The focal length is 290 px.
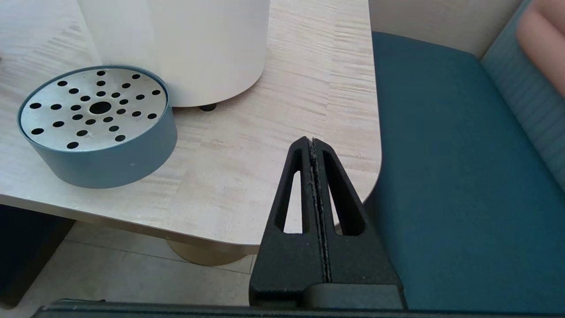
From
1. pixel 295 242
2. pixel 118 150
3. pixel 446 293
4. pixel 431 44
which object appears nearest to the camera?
pixel 295 242

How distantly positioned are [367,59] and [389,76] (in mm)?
580

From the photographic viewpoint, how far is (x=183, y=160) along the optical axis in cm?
28.4

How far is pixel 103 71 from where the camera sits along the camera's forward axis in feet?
0.93

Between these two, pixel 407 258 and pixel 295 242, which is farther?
pixel 407 258

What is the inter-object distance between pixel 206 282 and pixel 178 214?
0.77 meters

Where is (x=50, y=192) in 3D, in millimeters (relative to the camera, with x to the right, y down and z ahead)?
(-203, 29, 246)

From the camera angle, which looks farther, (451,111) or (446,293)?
(451,111)

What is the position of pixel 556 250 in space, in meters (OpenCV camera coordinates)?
(0.599, 0.200, 0.611)

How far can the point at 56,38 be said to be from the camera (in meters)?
0.39

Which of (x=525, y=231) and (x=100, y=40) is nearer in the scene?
(x=100, y=40)

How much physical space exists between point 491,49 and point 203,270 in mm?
1365

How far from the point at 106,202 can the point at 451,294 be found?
591 millimetres

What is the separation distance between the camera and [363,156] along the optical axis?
12.44 inches

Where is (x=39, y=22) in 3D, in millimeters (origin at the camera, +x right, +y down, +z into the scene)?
(-361, -202, 418)

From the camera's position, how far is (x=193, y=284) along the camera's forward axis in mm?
912

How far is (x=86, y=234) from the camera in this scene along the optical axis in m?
0.98

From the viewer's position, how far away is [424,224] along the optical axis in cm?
61.7

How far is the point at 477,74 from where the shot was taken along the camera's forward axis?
3.380 ft

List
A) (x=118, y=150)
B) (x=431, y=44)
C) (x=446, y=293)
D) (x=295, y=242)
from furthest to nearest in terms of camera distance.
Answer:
(x=431, y=44) > (x=446, y=293) > (x=118, y=150) > (x=295, y=242)

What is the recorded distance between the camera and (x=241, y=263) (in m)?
0.98

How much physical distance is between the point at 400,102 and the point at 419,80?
0.17 m

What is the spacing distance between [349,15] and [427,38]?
853 millimetres
